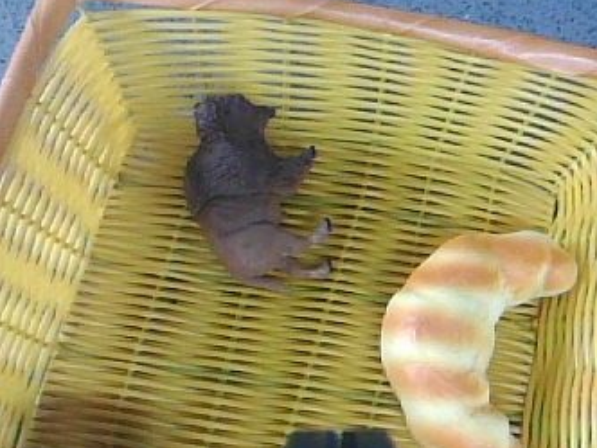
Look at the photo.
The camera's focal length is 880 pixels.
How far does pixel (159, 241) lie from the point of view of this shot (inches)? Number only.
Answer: 16.4
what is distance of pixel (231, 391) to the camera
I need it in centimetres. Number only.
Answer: 39.1
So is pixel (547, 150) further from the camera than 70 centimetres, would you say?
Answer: No
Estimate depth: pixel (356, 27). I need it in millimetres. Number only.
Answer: 397
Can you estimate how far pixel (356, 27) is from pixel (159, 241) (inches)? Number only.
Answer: 5.2
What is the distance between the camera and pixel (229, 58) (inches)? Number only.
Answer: 16.3
